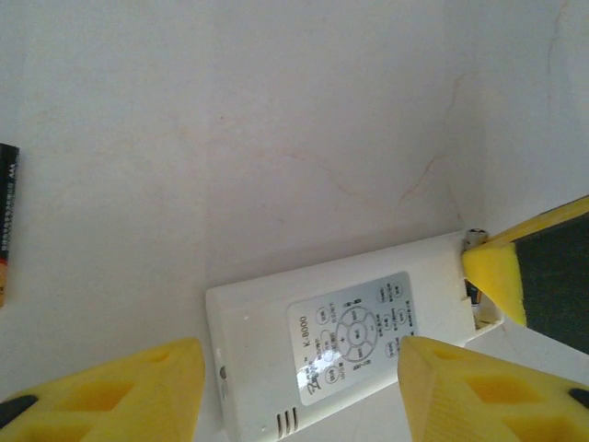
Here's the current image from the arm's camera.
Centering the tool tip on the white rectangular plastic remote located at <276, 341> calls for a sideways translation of 8 millimetres to the left.
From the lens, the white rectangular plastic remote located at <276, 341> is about 120 millimetres away.
